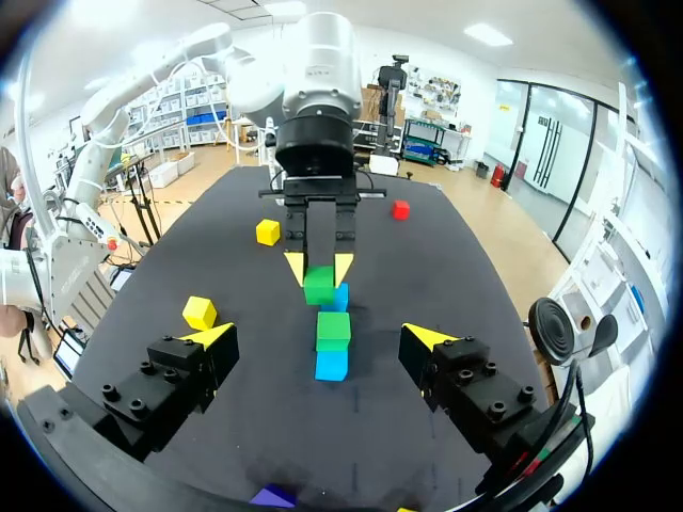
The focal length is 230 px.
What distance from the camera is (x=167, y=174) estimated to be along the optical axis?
2.265 metres

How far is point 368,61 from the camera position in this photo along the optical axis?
293.7 cm

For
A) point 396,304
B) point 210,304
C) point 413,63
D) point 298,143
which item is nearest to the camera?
point 298,143

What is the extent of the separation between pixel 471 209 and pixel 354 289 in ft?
8.917

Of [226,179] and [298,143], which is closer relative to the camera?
[298,143]

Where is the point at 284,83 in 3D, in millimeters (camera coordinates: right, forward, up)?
(-54, 230, 211)

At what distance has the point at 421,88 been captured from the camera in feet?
10.495

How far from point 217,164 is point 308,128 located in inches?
130.43

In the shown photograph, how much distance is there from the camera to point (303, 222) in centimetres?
23.3

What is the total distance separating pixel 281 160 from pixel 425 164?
402.1 cm

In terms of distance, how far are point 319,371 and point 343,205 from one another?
17.1cm

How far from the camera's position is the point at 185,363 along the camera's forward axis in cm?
5.6

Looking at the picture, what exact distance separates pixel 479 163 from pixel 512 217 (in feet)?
5.642

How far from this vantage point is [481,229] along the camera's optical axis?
78.36 inches

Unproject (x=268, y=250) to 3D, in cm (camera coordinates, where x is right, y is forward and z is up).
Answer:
(-9.6, 36.5, -0.4)

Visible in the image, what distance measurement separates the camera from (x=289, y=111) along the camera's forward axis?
0.728 ft

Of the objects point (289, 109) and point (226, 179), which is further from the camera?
point (226, 179)

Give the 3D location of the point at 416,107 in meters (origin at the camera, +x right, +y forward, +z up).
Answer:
(1.716, 3.439, 2.681)

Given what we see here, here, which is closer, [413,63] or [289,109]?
[289,109]

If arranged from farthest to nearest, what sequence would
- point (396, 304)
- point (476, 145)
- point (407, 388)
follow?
point (476, 145)
point (396, 304)
point (407, 388)

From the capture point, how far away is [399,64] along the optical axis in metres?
1.727

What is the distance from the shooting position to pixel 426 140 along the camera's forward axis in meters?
3.548

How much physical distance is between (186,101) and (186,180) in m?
2.336
